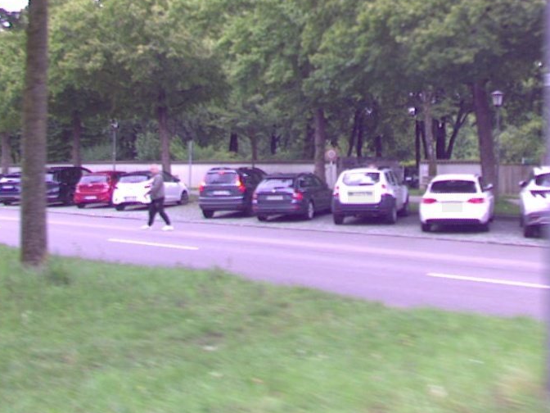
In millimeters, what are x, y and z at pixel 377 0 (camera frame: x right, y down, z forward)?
(2974, -5751, 23051)

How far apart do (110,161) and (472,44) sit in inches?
1879

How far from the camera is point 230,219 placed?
2824 cm

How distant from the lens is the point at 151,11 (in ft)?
113

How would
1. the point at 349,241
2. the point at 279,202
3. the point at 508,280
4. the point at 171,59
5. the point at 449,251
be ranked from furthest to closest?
the point at 171,59, the point at 279,202, the point at 349,241, the point at 449,251, the point at 508,280

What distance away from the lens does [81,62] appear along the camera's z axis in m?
35.6

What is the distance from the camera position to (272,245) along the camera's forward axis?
17.5 meters

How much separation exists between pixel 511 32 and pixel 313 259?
41.7 feet

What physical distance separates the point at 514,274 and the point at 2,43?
37535mm

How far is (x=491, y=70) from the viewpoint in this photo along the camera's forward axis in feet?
81.6

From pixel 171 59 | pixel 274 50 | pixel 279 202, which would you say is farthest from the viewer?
pixel 171 59

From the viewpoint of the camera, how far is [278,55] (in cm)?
2803

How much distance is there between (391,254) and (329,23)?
12.1m

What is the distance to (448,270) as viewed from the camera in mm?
12266

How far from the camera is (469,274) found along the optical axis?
11724mm

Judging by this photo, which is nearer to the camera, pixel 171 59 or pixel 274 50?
pixel 274 50

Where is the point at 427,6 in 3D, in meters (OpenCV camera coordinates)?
(3.88, -4.91, 20.10)

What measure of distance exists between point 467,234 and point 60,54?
74.5 ft

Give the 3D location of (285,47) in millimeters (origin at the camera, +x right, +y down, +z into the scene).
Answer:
(413, -5421, 28764)

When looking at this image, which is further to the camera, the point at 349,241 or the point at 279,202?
the point at 279,202

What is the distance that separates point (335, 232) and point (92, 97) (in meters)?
23.7

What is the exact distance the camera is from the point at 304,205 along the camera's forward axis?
2515 centimetres

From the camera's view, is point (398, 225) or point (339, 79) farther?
point (339, 79)
